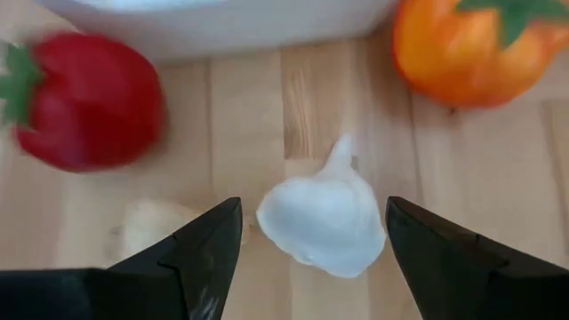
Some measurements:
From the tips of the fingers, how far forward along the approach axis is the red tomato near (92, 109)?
2.2 centimeters
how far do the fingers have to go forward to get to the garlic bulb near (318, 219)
1.0 centimeters
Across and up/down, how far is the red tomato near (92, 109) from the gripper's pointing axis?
left by 9.2 centimeters, then up by 3.4 centimeters
